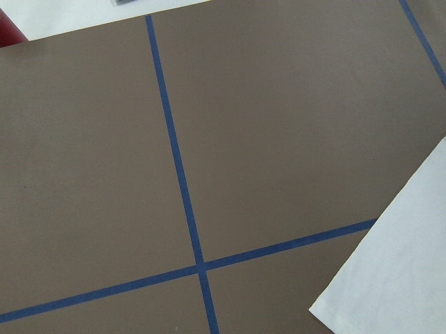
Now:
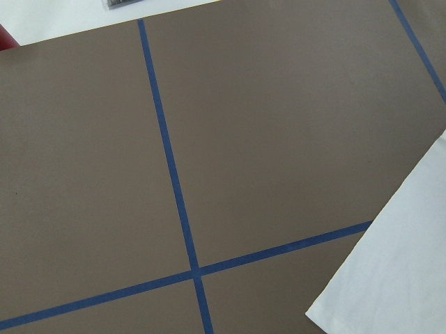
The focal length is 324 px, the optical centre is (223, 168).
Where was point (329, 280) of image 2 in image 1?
[333, 277]
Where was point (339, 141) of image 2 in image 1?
[345, 139]
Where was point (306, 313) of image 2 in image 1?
[309, 309]
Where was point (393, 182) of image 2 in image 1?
[398, 180]
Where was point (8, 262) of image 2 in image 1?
[16, 254]
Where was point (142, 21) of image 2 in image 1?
[150, 17]
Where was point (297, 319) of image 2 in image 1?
[301, 314]
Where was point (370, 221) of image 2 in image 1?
[375, 219]
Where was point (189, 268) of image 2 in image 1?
[194, 263]
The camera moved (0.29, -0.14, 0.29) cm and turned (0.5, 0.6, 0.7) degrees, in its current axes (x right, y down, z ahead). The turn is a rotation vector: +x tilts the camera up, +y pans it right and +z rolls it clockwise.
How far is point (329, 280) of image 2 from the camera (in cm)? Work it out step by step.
Same point in image 1: (333, 277)
Lens distortion: small
With the camera's turn undone = (333, 277) rotated by (-0.5, -0.6, -0.7) degrees = (331, 278)
Shift in x = 331 - 329 = 2 px, too small to triangulate
Depth ≈ 38.8 cm
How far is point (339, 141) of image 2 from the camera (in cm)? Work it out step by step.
Same point in image 1: (345, 139)
Lens distortion: small
With the camera's turn undone = (345, 139) rotated by (-0.5, -0.6, -0.7) degrees = (341, 140)
Shift in x = 341 - 339 = 2 px, too small to triangulate
Depth ≈ 44.4 cm
